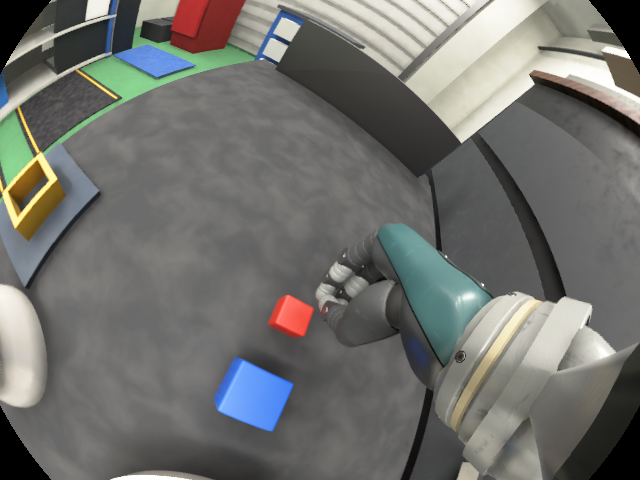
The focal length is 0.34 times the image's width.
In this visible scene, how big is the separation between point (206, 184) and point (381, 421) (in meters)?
0.381

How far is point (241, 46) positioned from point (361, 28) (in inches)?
70.74

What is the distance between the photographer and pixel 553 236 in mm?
229

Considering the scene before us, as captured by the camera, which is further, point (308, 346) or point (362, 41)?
point (362, 41)

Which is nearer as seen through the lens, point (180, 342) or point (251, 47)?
point (180, 342)

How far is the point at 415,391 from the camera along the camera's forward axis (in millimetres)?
259

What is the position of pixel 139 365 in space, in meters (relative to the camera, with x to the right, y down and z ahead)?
(-0.158, 0.110, 0.120)

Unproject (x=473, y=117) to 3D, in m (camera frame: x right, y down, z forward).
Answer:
(2.039, -1.627, 2.051)

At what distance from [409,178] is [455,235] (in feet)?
0.673

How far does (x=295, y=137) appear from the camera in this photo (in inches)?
14.50

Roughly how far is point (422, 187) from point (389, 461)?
66.3 cm

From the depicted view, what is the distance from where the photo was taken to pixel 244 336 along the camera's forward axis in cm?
18.8

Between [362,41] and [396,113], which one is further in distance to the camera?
[362,41]

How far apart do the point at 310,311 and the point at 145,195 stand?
22.4cm

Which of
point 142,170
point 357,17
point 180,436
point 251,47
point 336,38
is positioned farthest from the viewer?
point 251,47

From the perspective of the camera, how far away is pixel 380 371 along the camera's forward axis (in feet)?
0.809

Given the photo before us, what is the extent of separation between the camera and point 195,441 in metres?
0.111

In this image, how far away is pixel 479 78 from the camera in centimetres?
174.9

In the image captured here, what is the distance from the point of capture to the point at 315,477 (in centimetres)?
13.7

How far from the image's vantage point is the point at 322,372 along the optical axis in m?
0.210

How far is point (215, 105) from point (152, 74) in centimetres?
220.1

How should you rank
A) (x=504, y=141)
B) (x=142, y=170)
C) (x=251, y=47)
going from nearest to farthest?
1. (x=142, y=170)
2. (x=504, y=141)
3. (x=251, y=47)

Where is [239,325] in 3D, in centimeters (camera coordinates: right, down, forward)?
(-7.8, 8.3, 19.0)
